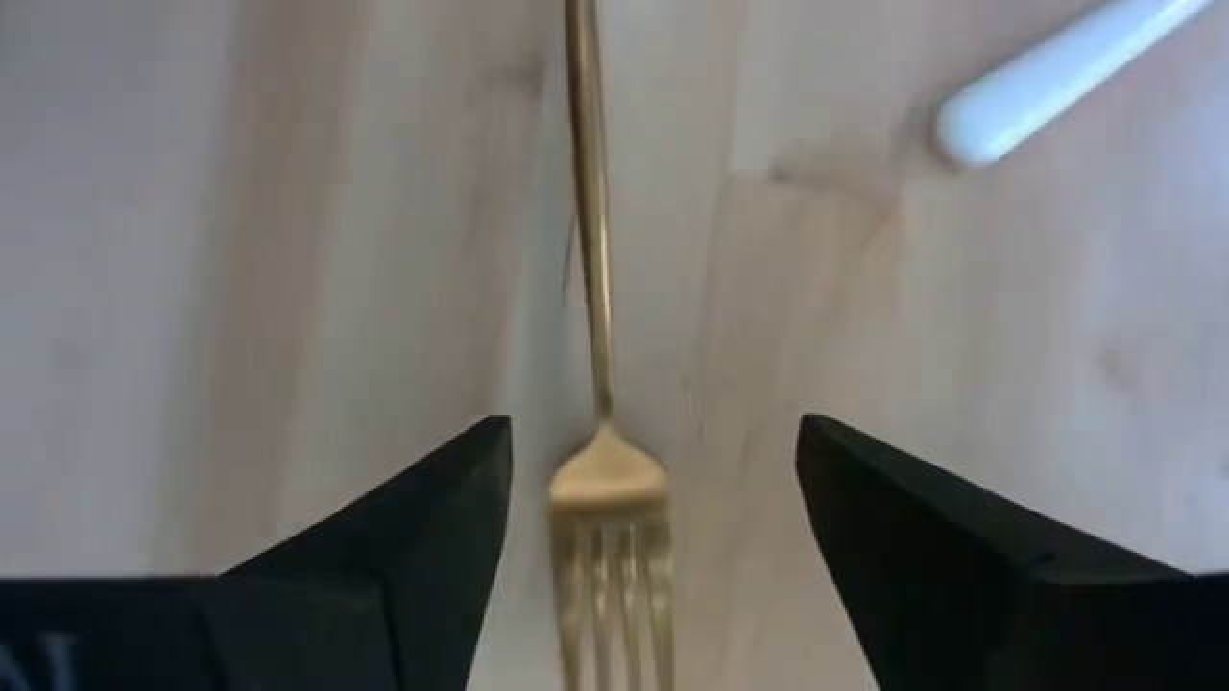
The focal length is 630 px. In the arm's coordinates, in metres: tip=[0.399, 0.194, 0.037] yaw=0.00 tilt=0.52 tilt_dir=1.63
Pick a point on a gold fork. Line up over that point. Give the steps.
Gold fork: at (607, 486)
Spot straight below the gripper: (663, 446)
Offset right in the image ≈ -0.012 m
Offset up in the image ≈ -0.008 m
Image right, in the arm's axes = (cos(yaw), sin(yaw)) = (cos(0.00), sin(0.00)) = (1.000, 0.000)
Image up, in the arm's axes = (-sin(yaw), cos(yaw)) = (0.000, 1.000)
Move = offset right · image right + offset up · image up = -0.012 · (1.000, 0.000) + (-0.008) · (0.000, 1.000) = (-0.012, -0.008) m
Goal = tip + move = (0.399, 0.194) + (-0.012, -0.008) = (0.387, 0.186) m
Distance to move = √((-0.012)² + (-0.008)²) = 0.014 m
Already lined up (within 0.02 m)? 0.014 < 0.02, so yes
